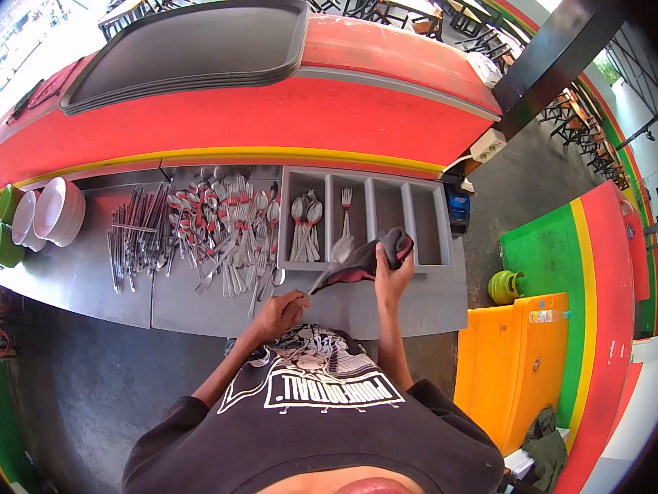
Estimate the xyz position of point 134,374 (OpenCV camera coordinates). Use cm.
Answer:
(-127.6, 85.9, 114.1)

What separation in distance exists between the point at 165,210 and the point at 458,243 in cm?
95.9

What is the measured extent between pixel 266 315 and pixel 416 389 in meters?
0.322

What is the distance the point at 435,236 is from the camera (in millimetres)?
742

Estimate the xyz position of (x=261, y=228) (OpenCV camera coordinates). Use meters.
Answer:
(-0.187, -0.053, 0.685)

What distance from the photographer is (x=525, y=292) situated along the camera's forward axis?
4.852ft

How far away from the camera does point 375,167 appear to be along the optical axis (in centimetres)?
71.1

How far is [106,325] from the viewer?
1.153 m

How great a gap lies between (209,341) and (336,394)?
4.356 feet

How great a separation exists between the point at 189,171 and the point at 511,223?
8.335ft

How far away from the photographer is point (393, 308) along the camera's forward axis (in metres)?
0.455

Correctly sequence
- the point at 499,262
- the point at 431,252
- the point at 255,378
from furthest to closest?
the point at 499,262 > the point at 431,252 > the point at 255,378

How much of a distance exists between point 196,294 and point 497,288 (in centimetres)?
191.0

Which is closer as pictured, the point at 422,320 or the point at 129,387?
the point at 422,320

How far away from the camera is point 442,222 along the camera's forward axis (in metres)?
0.713

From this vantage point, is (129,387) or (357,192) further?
(129,387)

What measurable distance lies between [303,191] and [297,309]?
14.64 inches

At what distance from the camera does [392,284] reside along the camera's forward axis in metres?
0.460

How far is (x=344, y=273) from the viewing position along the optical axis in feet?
1.687

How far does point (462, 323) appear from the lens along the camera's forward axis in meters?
0.749

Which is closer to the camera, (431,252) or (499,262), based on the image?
(431,252)

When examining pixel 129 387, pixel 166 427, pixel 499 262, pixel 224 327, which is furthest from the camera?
pixel 499 262

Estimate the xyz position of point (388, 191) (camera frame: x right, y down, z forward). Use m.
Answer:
(0.182, -0.168, 0.734)
